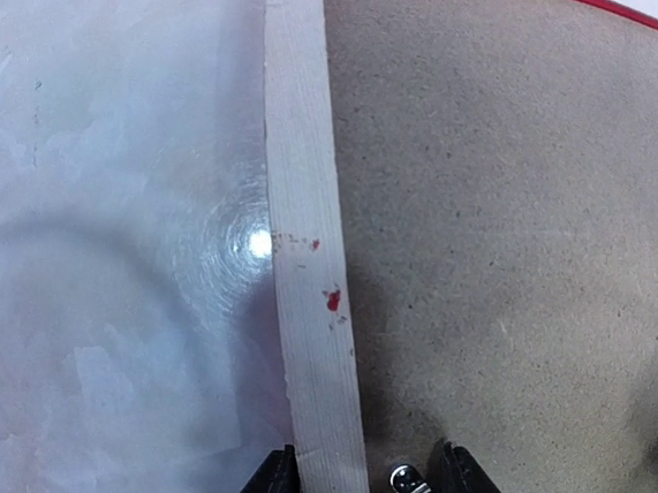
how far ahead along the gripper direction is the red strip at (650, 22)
0.093 metres
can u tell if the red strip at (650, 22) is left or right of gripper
Right
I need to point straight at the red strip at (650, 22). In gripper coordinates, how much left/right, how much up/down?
Right 0.124 metres, then up 0.128 metres
